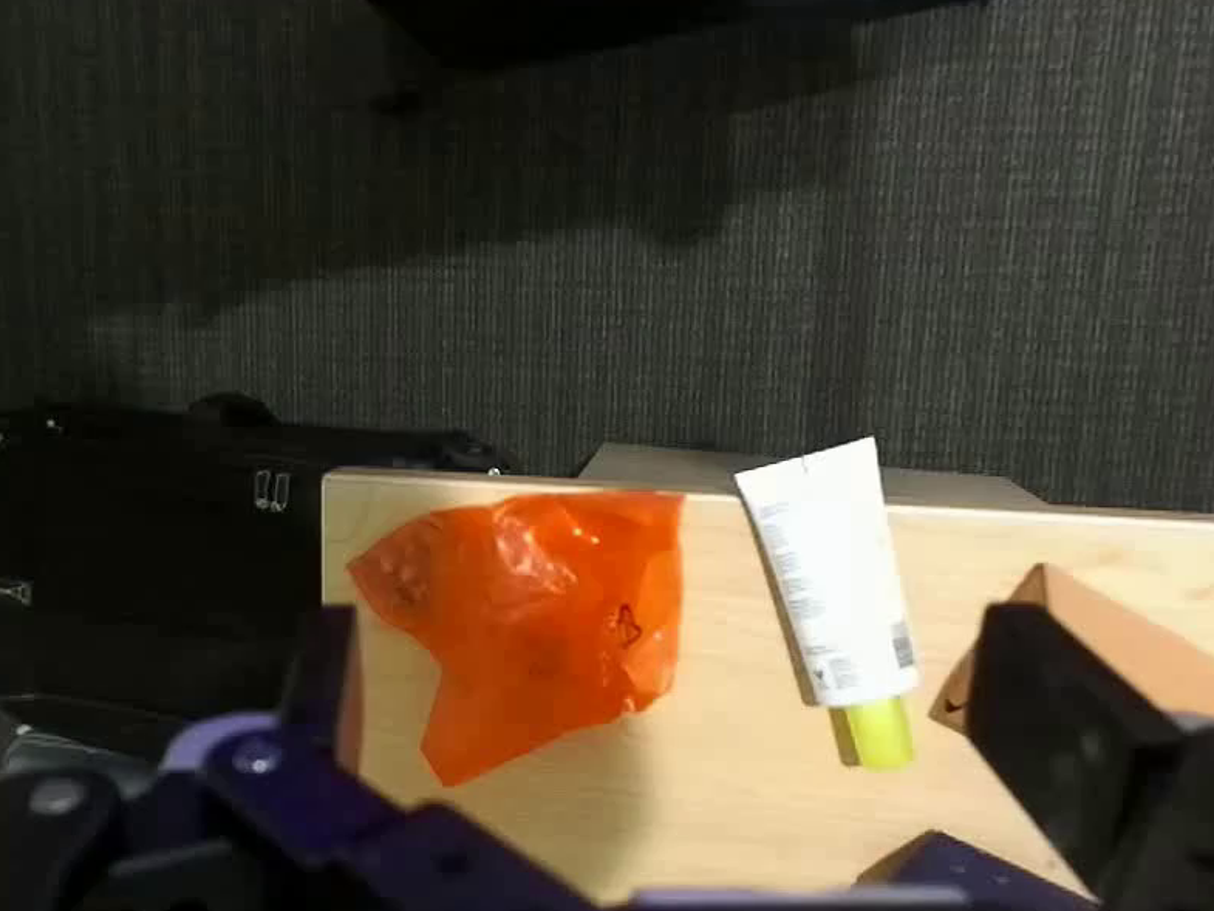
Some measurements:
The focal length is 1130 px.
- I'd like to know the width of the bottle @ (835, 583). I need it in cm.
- 4.5 centimeters
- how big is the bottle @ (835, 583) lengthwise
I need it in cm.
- 12.6 centimeters
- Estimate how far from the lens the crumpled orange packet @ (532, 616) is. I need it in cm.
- 46.6 centimeters
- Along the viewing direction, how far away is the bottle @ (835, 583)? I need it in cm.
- 43.8 centimeters
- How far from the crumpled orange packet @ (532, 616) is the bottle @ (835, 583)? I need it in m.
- 0.119 meters
